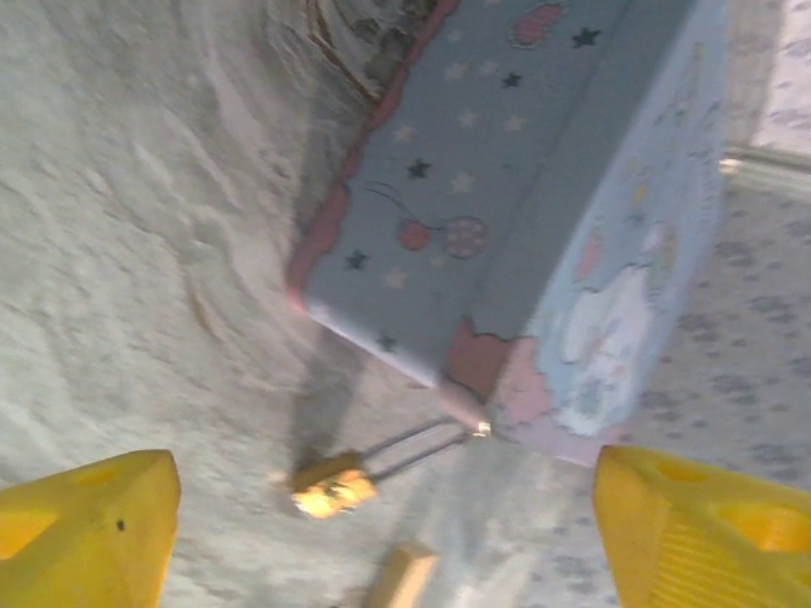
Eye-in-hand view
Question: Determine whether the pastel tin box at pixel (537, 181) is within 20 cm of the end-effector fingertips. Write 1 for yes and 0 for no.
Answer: 1

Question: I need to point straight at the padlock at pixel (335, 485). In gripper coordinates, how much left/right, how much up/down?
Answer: 1.6 cm to the left; 8.4 cm down

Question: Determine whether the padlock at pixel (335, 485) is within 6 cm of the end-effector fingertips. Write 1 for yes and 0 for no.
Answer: 0

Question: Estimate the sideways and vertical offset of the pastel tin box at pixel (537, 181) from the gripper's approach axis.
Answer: 3.7 cm to the right; 3.3 cm up

